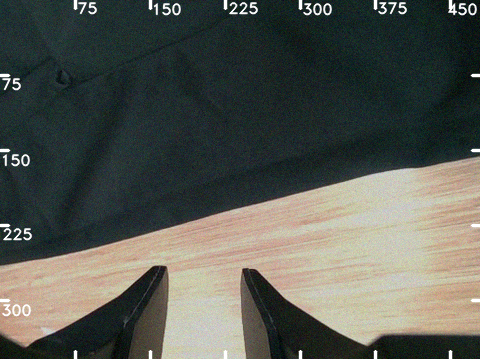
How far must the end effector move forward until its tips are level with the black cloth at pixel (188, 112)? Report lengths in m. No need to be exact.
approx. 0.10 m
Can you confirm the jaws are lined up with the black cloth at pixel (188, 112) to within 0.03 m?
yes
